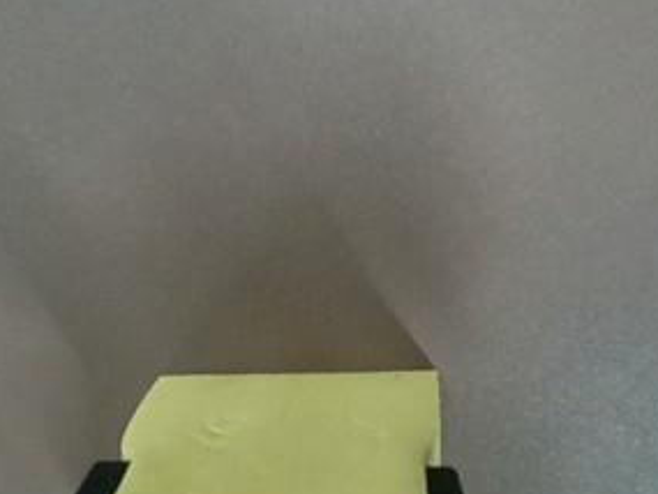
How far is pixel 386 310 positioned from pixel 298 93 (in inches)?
1.89

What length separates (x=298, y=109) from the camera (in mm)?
178

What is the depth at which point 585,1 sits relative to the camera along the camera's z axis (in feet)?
0.552

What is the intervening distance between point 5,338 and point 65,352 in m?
0.014

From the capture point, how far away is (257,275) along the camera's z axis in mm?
187

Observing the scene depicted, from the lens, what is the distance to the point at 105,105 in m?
0.182

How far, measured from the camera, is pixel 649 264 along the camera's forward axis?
0.179 meters

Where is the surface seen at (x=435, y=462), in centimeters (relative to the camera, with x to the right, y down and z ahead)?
(1.9, 3.8, 16.0)

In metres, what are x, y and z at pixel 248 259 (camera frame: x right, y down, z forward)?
(-0.017, 0.002, 0.186)

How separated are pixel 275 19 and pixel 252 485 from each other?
88 millimetres

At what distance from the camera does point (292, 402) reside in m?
0.175

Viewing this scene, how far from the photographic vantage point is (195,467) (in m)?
0.150

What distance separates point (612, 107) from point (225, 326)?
0.296 ft

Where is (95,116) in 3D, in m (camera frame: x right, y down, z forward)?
(-0.048, -0.027, 0.182)

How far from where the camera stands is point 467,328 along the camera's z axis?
0.608 ft

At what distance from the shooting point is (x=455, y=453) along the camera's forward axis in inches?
7.55

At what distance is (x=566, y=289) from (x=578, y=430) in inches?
1.20

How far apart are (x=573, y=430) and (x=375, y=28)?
0.303 feet
